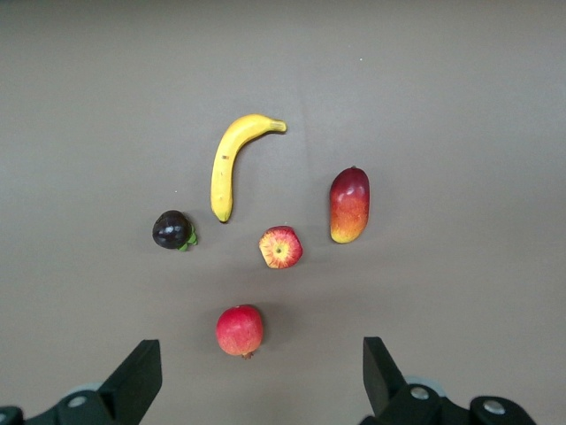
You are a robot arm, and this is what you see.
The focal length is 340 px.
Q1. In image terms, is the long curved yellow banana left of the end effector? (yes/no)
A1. Yes

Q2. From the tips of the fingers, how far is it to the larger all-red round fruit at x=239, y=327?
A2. ~395 millimeters

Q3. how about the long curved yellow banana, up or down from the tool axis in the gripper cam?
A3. Up

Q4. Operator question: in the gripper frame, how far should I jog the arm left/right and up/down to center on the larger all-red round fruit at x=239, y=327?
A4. Left 63 millimeters; down 144 millimeters

